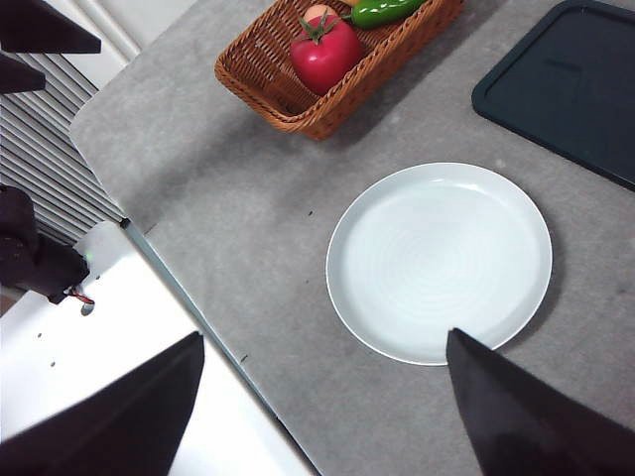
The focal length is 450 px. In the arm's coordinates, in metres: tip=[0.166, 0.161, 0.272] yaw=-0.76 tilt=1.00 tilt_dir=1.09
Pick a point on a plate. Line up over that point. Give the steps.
Plate: pixel (442, 248)
Going straight down, the gripper lands at: (460, 455)
Offset right in the image ≈ 0.010 m (measured parallel to the ground, though from here the point appears left of the landing spot)
Offset up in the image ≈ 0.162 m
Image right, in the arm's axes = (cos(yaw), sin(yaw)) = (cos(-0.76), sin(-0.76)) = (0.725, -0.689)
Image up, in the arm's axes = (-sin(yaw), cos(yaw)) = (0.689, 0.725)
Move = offset right × image right + offset up × image up = 0.010 × (0.725, -0.689) + 0.162 × (0.689, 0.725) = (0.119, 0.111) m
New position = tip + move = (0.166, 0.161) + (0.119, 0.111) = (0.285, 0.272) m
Distance to move = √(0.119² + 0.111²) = 0.163 m
Already lined up (within 0.02 m)? 0.163 ≥ 0.02, so no
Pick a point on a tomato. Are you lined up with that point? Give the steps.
Tomato: pixel (329, 49)
Going straight down, the gripper lands at: (460, 455)
Offset right in the image ≈ -0.061 m
Offset up in the image ≈ 0.367 m
Image right, in the arm's axes = (cos(yaw), sin(yaw)) = (cos(-0.76), sin(-0.76)) = (0.725, -0.689)
Image up, in the arm's axes = (-sin(yaw), cos(yaw)) = (0.689, 0.725)
Move = offset right × image right + offset up × image up = -0.061 × (0.725, -0.689) + 0.367 × (0.689, 0.725) = (0.209, 0.308) m
New position = tip + move = (0.166, 0.161) + (0.209, 0.308) = (0.375, 0.469) m
Distance to move = √(0.209² + 0.308²) = 0.372 m
Lined up (within 0.02 m)? 0.372 ≥ 0.02, so no
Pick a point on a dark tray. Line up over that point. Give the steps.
Dark tray: pixel (561, 89)
Going straight down, the gripper lands at: (460, 455)
Offset right in the image ≈ 0.139 m
Offset up in the image ≈ 0.301 m
Image right, in the arm's axes = (cos(yaw), sin(yaw)) = (cos(-0.76), sin(-0.76)) = (0.725, -0.689)
Image up, in the arm's axes = (-sin(yaw), cos(yaw)) = (0.689, 0.725)
Move = offset right × image right + offset up × image up = 0.139 × (0.725, -0.689) + 0.301 × (0.689, 0.725) = (0.308, 0.122) m
New position = tip + move = (0.166, 0.161) + (0.308, 0.122) = (0.474, 0.283) m
Distance to move = √(0.308² + 0.122²) = 0.331 m
Already lined up (within 0.02 m)? 0.331 ≥ 0.02, so no
